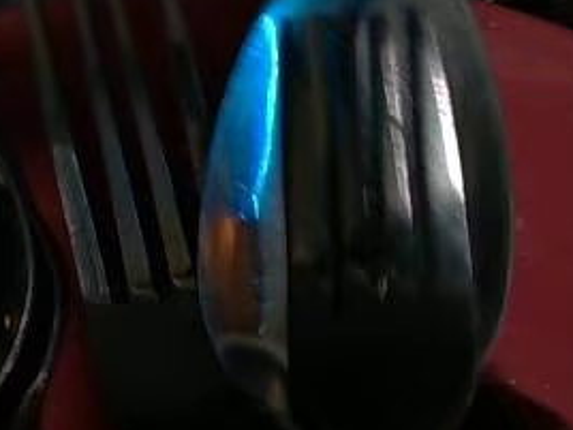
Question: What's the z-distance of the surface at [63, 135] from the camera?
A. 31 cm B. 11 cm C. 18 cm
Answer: B

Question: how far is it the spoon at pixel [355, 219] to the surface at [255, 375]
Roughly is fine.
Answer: 2 cm.

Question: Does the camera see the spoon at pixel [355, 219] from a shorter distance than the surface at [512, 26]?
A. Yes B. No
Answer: A

